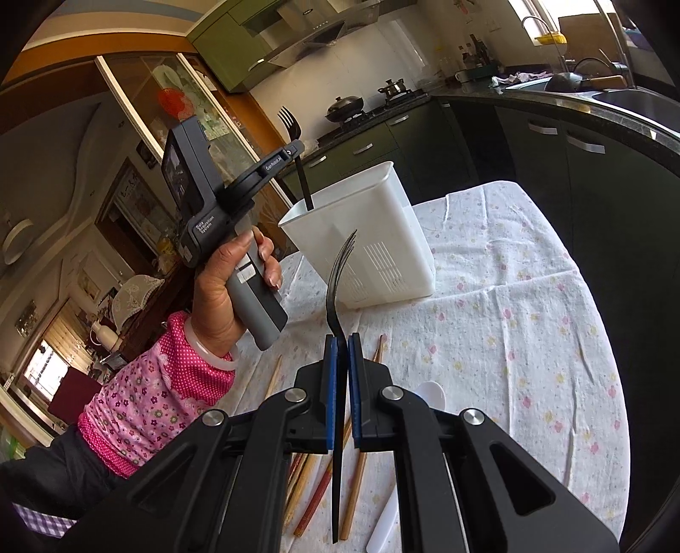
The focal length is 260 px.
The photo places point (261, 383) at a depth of 0.36m.
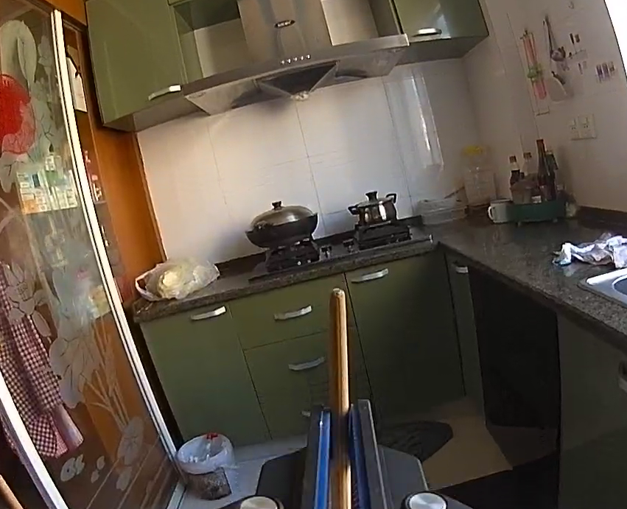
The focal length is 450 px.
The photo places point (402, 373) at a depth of 1.83m.
